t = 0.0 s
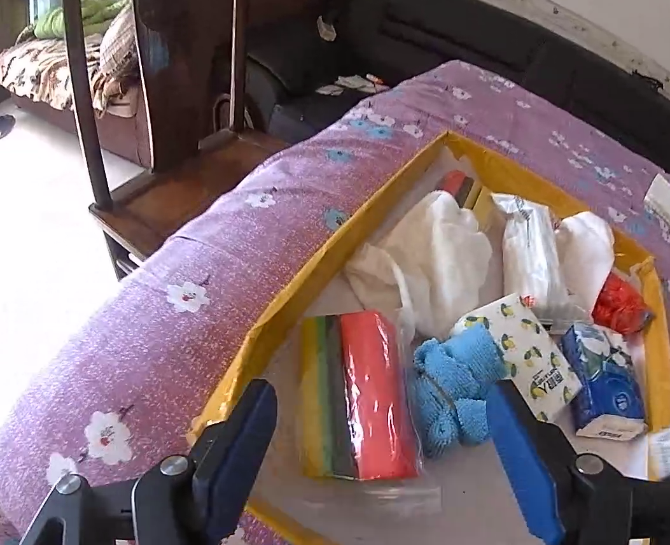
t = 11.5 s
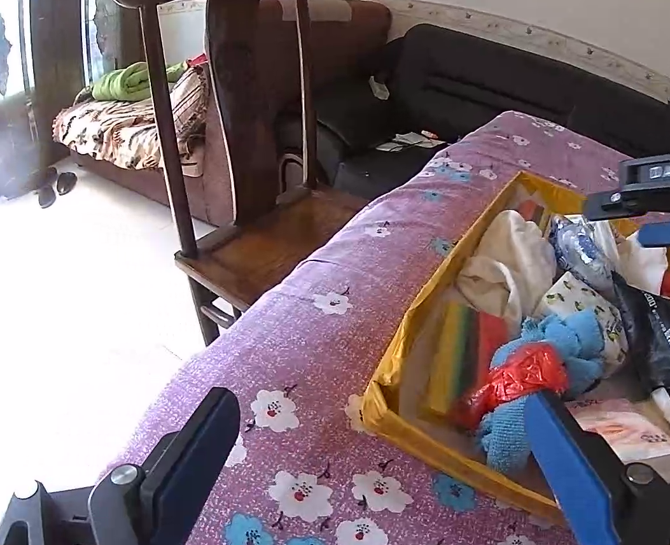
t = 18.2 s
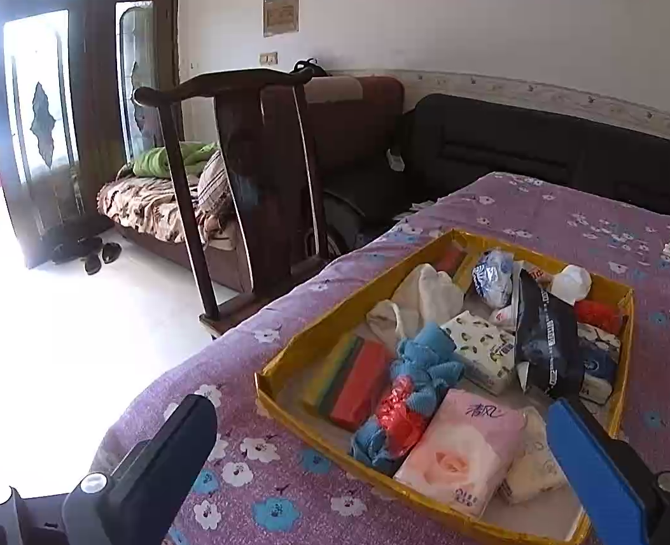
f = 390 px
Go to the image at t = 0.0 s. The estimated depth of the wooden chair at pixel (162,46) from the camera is 22.1in.
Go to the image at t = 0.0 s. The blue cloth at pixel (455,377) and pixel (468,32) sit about 62.0in from each other.
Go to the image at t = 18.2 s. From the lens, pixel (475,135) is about 63.1in away.
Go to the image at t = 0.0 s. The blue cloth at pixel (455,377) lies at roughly 6.2in from the camera.
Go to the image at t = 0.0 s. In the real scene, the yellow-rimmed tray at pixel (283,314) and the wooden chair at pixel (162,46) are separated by 25.1in, point to point.
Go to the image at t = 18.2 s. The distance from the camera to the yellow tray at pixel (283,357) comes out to 10.7in.
